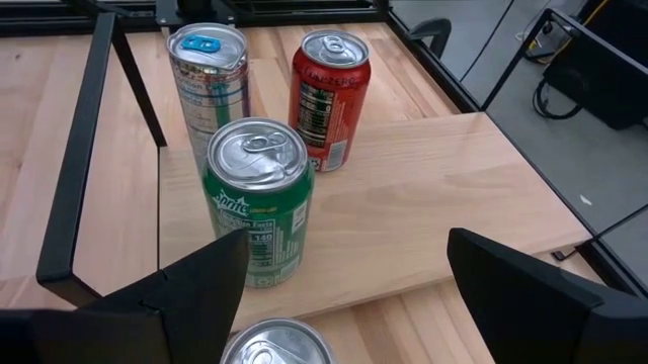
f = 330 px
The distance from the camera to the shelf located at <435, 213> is 33 cm.
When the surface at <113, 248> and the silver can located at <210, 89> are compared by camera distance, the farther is the surface at <113, 248>.
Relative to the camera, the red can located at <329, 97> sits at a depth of 26 cm.
